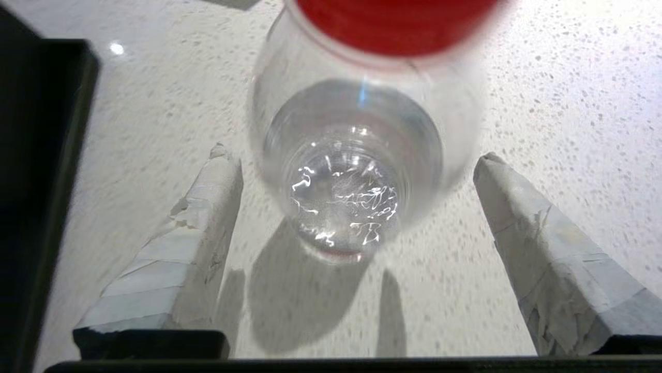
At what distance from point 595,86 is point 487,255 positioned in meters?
0.160

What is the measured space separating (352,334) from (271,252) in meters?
0.068

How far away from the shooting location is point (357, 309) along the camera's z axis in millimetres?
198

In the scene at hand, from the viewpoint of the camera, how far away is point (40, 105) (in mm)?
226

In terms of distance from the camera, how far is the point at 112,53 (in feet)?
0.830

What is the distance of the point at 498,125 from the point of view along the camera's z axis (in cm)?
23.6

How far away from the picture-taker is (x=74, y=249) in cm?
20.8

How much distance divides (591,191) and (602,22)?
0.478 ft

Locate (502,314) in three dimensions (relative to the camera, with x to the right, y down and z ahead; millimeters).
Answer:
(103, 75, 201)

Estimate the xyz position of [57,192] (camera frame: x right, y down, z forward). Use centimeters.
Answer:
(-17.8, 0.1, 21.2)

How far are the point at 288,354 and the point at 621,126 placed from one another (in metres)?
0.280

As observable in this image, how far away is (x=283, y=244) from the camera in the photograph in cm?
20.7

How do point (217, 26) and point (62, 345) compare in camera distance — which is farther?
point (217, 26)

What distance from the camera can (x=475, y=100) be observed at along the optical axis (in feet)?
0.788

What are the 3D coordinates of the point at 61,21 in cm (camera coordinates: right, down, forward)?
(-21.4, -13.3, 25.8)

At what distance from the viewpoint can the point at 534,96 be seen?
0.798 feet

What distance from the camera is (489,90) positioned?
0.243 m

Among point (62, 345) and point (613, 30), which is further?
point (613, 30)

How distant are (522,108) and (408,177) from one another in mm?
108

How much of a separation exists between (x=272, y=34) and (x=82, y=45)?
140 millimetres
